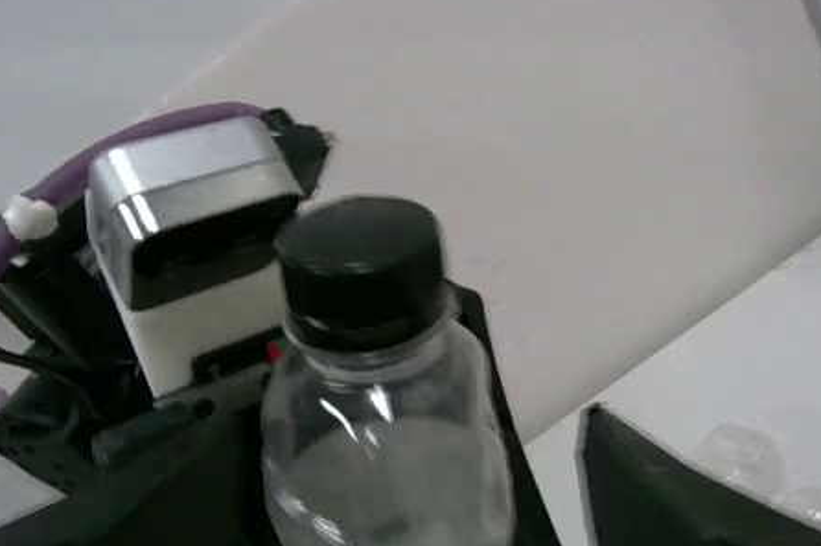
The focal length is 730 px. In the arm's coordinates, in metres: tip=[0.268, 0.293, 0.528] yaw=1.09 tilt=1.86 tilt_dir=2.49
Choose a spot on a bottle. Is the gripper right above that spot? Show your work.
Bottle: pixel (389, 500)
Spot straight below the gripper: (410, 426)
Gap right in the picture ≈ -0.008 m
Gap up in the picture ≈ -0.011 m
Picture right, in the arm's axes = (cos(yaw), sin(yaw)) = (cos(1.09), sin(1.09)) = (0.462, 0.887)
Picture up, in the arm's axes = (-sin(yaw), cos(yaw)) = (-0.887, 0.462)
Move = gap right × picture right + gap up × picture up = -0.008 × (0.462, 0.887) + (-0.011) × (-0.887, 0.462) = (0.006, -0.012) m
Target = tip + move = (0.268, 0.293) + (0.006, -0.012) = (0.274, 0.281) m
Distance to move = √(0.006² + (-0.012)²) = 0.013 m
Lined up (within 0.02 m)? 0.013 < 0.02, so yes
